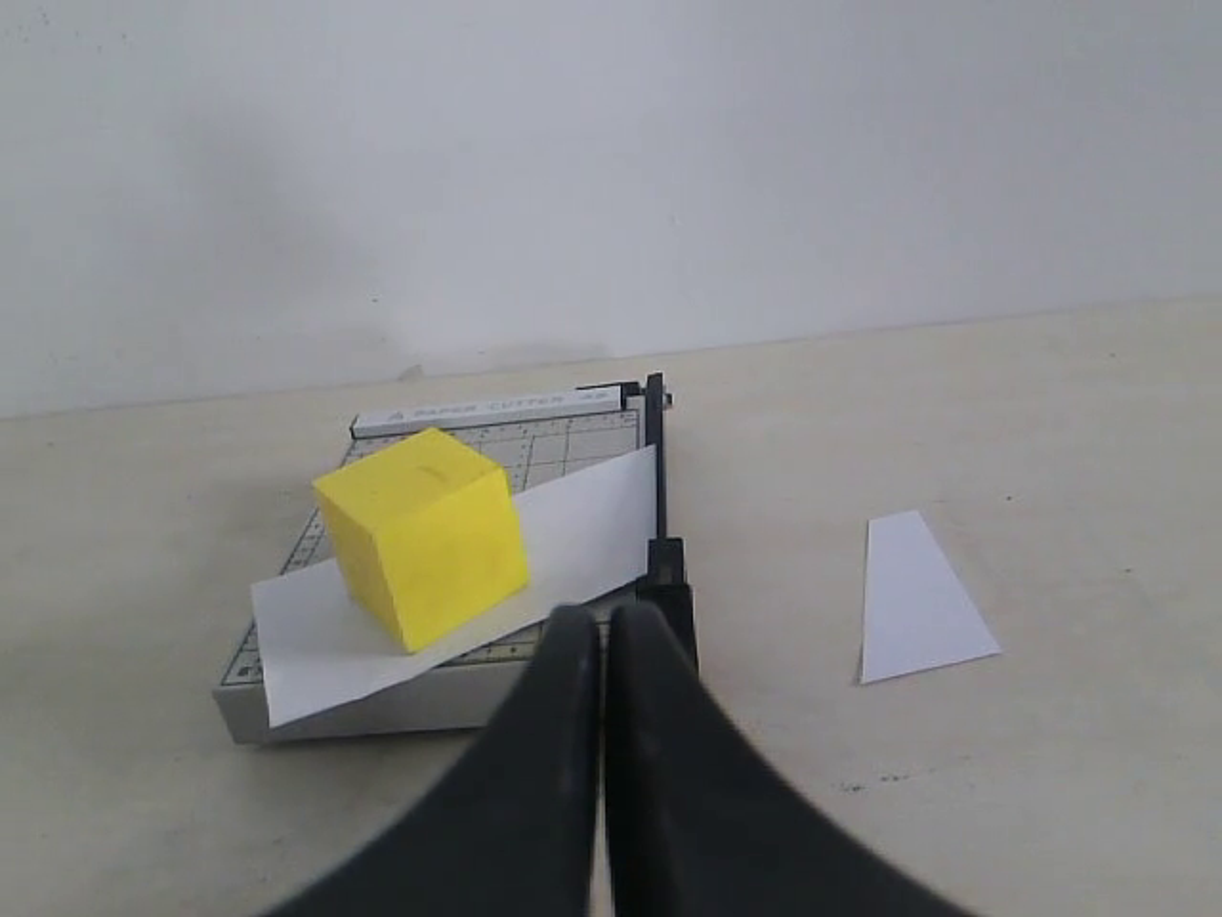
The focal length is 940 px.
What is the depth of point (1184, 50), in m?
0.561
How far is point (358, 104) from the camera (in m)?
0.605
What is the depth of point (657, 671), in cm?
9.7
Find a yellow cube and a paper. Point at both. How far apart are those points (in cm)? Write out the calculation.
Yellow cube: pixel (422, 516), depth ≈ 36.7 cm
Paper: pixel (923, 619), depth ≈ 40.9 cm
Gap across the image ≈ 21.4 cm
Depth gap = 40.9 - 36.7 = 4.2 cm
Straight-line distance = √(gap across the image² + depth gap²) = √(21.4² + 4.2²) = 21.8 cm
